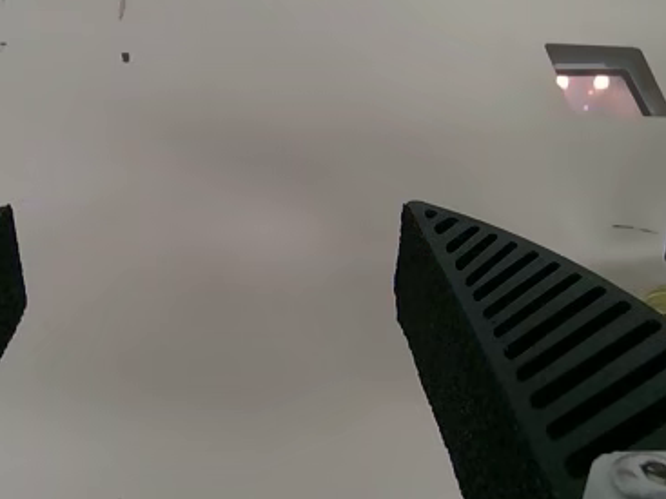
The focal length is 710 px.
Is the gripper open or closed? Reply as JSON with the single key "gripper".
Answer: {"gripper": "open"}
the depth at the point at 253,365? Report lengths in centimetres.
Answer: 27.3 centimeters
I'm trying to tell which is farther from the camera, the point at 285,423 or the point at 558,213.
Answer: the point at 558,213
Estimate how far from the lens the point at 75,62 is. Report lengths in centimetres.
Answer: 32.3 centimeters
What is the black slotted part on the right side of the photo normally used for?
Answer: It is a gripper finger, normally used with another finger to grasp and hold objects.
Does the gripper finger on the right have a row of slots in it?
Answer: Yes, the finger on the right has a row of slots along it.
I need to know: is the spot seen at 610,84 over 30 centimeters from the camera?
Answer: yes
